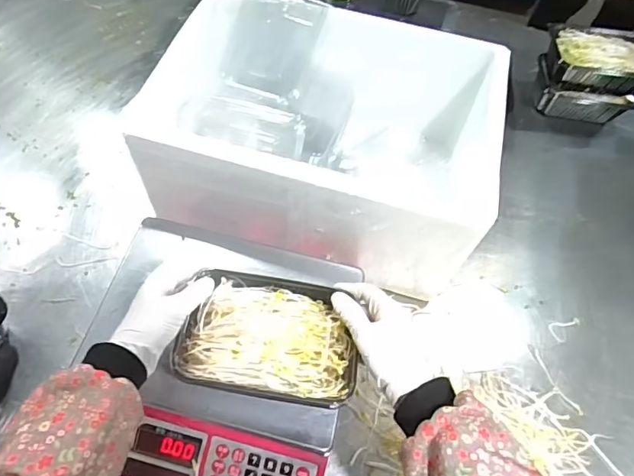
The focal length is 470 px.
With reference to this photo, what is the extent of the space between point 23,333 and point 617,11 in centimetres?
217.0

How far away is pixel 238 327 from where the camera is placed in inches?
18.81

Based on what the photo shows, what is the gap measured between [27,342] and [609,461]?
30.40 inches

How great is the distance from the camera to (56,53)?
894 mm

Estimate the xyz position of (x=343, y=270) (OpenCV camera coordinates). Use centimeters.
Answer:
(3.3, 4.0, 60.1)

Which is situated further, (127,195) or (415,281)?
(127,195)

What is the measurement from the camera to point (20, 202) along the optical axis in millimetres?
725

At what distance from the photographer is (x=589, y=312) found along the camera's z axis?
0.723 meters

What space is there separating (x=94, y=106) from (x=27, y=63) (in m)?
0.184

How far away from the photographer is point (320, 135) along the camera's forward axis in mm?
699

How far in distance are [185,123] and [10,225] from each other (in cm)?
31.7

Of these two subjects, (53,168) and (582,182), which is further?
(582,182)

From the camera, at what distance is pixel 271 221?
24.09 inches

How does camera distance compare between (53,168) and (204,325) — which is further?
(53,168)

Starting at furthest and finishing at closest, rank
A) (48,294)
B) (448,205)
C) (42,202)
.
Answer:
(42,202) > (48,294) > (448,205)

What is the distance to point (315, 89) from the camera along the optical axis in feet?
2.377

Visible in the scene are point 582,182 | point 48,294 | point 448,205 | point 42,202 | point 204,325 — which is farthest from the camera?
point 582,182

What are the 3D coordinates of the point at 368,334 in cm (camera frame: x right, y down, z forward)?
(5.0, 9.4, 46.8)

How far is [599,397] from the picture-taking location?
67.4cm

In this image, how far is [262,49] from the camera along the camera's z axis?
2.349ft

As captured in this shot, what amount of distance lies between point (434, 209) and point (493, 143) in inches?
5.34

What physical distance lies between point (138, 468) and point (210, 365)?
16.0cm

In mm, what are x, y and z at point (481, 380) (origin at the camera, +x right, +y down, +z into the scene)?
(224, 193, 658)
